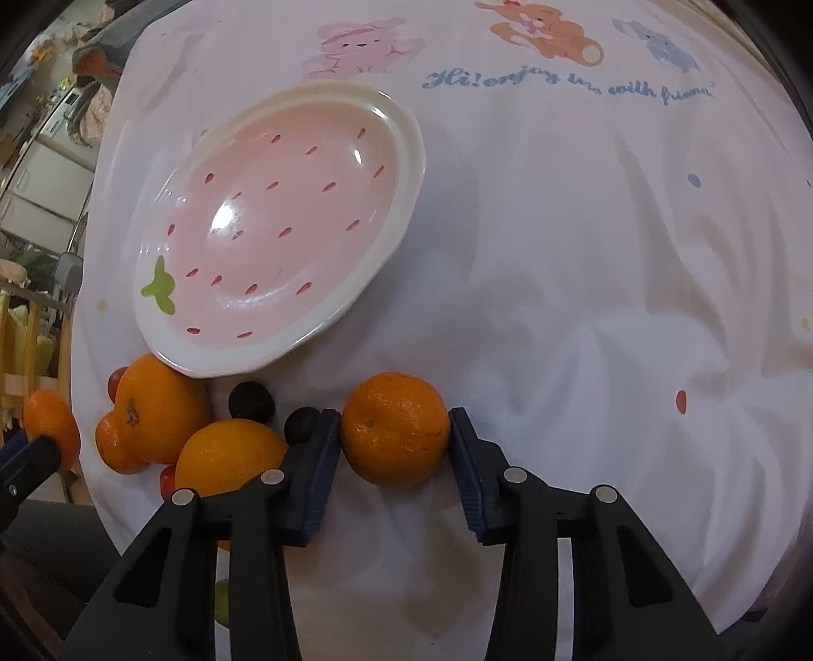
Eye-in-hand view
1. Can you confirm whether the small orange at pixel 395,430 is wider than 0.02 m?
Yep.
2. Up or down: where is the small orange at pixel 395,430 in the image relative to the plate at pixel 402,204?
Down.
